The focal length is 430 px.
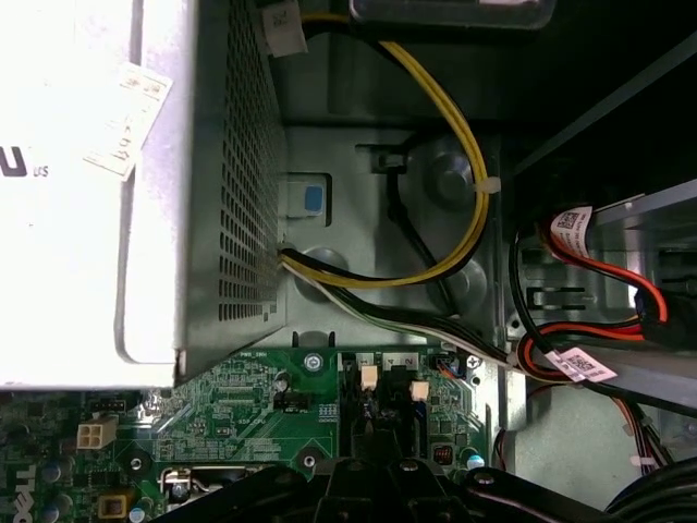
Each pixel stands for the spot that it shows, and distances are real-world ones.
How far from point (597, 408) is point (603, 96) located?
0.149 meters

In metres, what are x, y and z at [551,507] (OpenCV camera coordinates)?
(0.044, 0.051, 0.091)

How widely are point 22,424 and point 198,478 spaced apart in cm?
8.1

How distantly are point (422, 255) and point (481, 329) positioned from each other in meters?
0.046

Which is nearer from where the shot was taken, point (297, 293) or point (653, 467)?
point (653, 467)

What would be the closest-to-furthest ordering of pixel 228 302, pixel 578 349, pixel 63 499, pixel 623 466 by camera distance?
1. pixel 228 302
2. pixel 578 349
3. pixel 63 499
4. pixel 623 466

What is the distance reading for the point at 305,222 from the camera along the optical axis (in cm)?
21.2

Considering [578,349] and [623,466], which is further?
[623,466]

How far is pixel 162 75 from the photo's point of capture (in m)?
0.057

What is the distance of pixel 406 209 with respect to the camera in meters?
0.214

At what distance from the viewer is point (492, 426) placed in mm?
206

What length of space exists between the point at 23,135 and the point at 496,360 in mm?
179

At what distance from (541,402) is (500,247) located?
81mm

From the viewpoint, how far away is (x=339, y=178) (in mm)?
214

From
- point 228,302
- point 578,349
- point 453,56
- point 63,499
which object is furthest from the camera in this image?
point 63,499

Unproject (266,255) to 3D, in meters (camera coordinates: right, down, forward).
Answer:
(-0.026, -0.004, 0.139)

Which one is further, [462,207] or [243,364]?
[462,207]

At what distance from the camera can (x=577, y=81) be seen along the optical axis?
0.163 metres

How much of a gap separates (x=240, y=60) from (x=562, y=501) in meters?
0.118

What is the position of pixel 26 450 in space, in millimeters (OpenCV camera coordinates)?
(-138, 79, 184)

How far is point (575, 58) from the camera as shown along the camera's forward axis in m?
0.147

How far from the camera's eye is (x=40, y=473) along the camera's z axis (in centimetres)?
18.4

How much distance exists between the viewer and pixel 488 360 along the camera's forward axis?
0.188 meters
